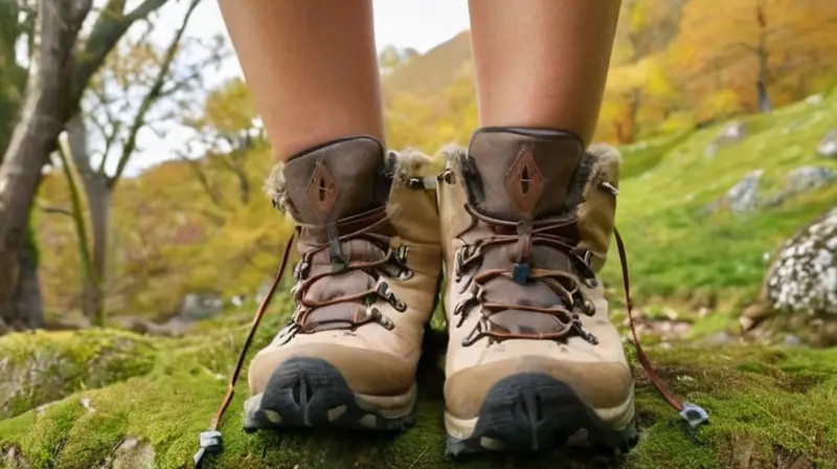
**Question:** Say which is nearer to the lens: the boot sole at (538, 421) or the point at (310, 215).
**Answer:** the boot sole at (538, 421)

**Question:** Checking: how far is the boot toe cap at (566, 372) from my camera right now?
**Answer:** 61.8 cm

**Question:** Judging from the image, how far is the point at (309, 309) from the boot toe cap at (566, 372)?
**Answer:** 18.2 cm

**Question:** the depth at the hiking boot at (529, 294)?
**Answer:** 68.7 cm

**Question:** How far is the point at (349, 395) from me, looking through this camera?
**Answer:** 63.9 cm

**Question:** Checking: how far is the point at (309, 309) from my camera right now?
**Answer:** 71.7 cm

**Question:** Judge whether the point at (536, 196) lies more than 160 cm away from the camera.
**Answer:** no

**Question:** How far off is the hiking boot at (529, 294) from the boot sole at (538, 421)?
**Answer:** 10.7 cm

